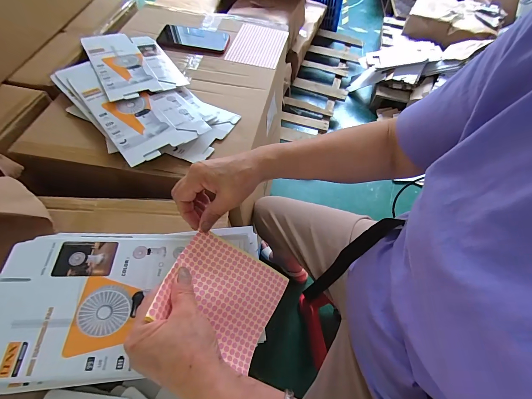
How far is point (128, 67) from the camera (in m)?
0.56
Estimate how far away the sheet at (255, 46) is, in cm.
65.0
